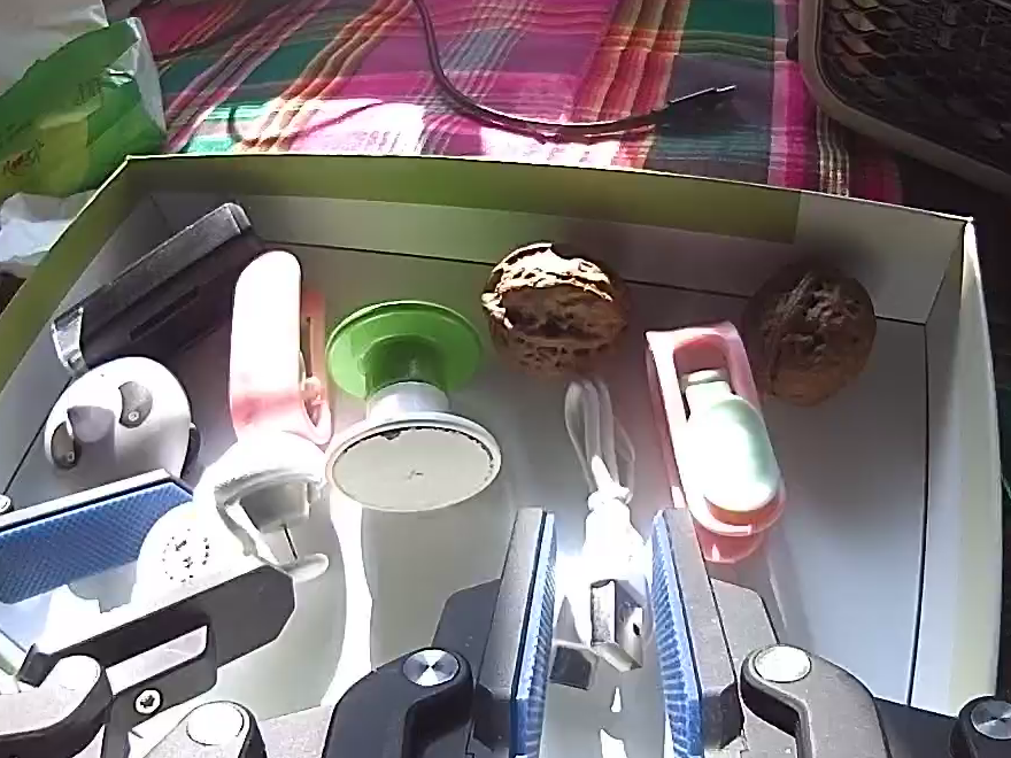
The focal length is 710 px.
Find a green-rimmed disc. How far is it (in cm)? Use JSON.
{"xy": [386, 341], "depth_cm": 13.8}
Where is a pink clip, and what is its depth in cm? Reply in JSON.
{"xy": [278, 315], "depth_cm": 14.8}
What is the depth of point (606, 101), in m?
0.230
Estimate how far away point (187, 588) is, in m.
0.102
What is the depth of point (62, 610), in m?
0.131
